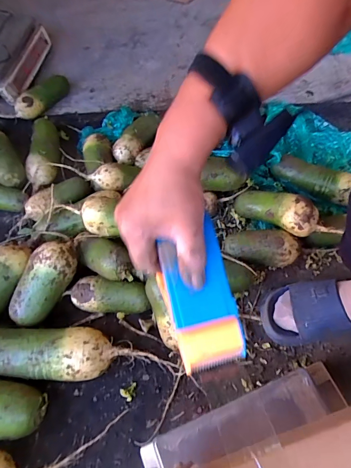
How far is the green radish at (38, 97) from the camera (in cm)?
89.5
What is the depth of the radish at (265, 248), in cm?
65.3
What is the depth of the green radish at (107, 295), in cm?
59.8
